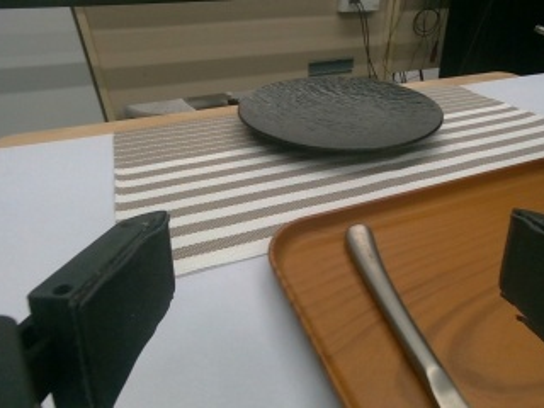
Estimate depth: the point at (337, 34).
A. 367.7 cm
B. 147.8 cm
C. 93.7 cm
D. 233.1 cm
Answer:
B. 147.8 cm
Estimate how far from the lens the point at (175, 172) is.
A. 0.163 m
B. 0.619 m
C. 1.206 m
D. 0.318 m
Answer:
D. 0.318 m
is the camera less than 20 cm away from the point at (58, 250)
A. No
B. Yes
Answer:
A. No
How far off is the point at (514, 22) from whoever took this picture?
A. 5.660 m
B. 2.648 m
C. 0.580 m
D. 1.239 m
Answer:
D. 1.239 m
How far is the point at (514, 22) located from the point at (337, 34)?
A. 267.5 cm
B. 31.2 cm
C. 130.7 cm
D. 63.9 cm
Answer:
D. 63.9 cm
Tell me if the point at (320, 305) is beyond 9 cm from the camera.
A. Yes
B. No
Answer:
A. Yes
